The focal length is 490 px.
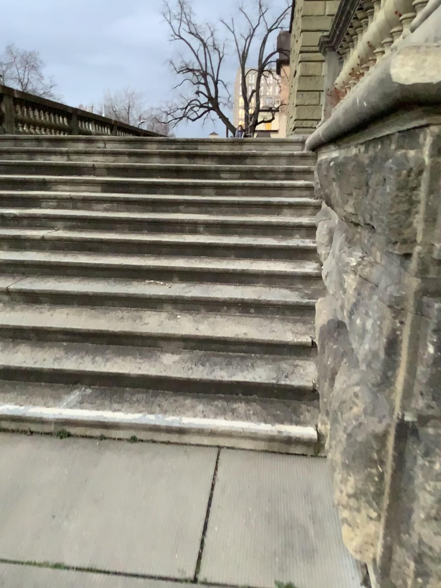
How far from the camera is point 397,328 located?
1550 millimetres

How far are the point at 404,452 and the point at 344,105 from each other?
4.16ft

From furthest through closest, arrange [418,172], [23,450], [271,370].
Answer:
1. [271,370]
2. [23,450]
3. [418,172]

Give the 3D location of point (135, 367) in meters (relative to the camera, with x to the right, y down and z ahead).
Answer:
(-0.52, 0.49, 3.01)

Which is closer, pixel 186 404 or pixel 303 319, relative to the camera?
pixel 186 404

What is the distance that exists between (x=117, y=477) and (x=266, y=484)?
724 mm

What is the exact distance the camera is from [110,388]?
2918 mm

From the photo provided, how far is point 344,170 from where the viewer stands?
221cm

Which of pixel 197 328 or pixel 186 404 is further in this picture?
pixel 197 328

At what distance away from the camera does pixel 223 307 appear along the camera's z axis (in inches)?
139

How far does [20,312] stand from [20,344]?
289mm

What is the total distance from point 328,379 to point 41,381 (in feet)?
5.65

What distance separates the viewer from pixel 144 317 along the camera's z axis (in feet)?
11.2

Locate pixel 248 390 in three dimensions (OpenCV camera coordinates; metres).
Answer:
(0.17, 0.62, 2.94)

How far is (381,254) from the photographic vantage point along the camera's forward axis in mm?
1621

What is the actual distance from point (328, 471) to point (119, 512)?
3.11 feet

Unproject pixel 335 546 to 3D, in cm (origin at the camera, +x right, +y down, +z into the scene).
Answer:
(47, 106, 198)

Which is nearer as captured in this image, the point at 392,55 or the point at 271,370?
the point at 392,55

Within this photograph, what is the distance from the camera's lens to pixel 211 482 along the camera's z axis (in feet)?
7.68

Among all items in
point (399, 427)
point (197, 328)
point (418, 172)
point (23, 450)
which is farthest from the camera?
point (197, 328)

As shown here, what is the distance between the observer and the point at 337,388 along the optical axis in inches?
83.0

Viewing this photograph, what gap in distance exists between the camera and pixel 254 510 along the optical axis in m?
2.16

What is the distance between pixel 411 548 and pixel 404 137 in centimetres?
130
